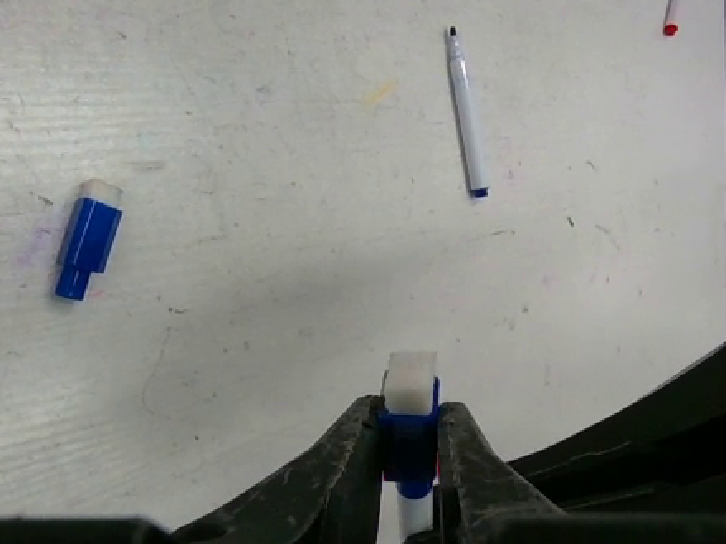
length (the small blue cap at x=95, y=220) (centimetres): 3.3
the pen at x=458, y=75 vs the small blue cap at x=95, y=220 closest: small blue cap
